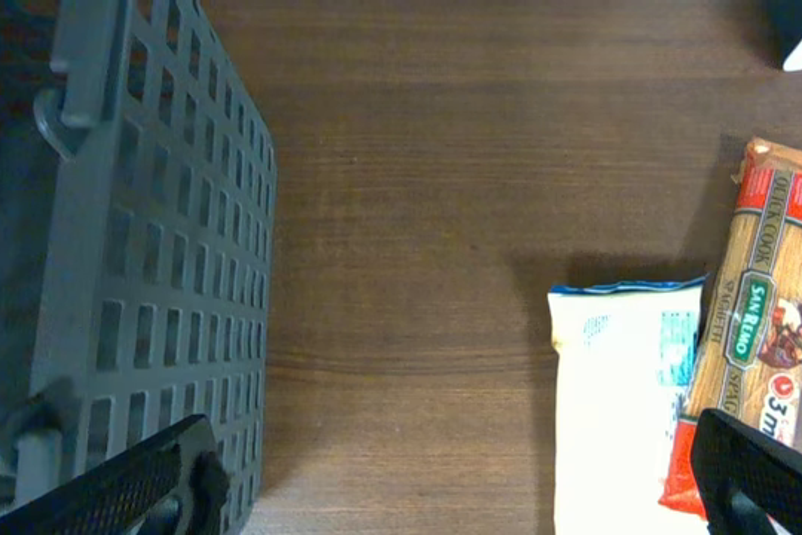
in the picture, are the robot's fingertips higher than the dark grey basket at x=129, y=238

no

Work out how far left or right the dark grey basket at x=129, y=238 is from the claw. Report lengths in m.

0.136 to the left

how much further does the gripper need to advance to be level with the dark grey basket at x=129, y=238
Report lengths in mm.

112

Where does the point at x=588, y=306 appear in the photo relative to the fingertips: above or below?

above

